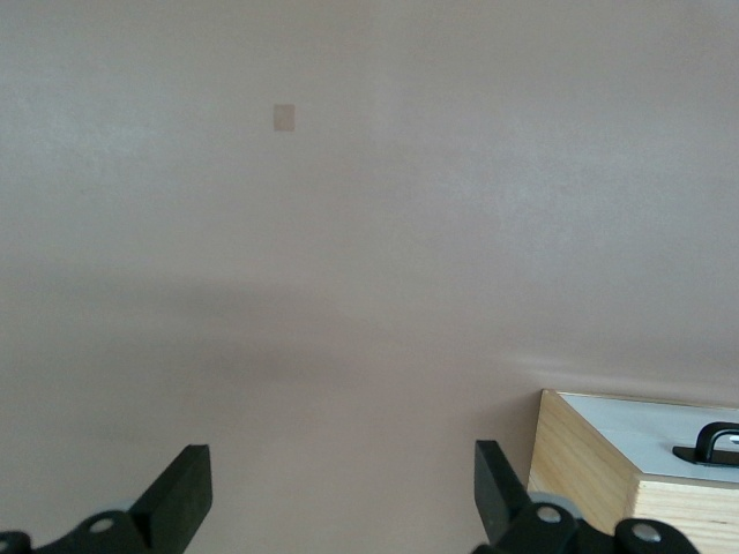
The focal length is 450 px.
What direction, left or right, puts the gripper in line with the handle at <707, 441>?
right
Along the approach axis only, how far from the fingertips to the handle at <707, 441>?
22.2 cm
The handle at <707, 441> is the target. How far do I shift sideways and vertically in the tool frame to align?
right by 30.6 cm and down by 9.9 cm
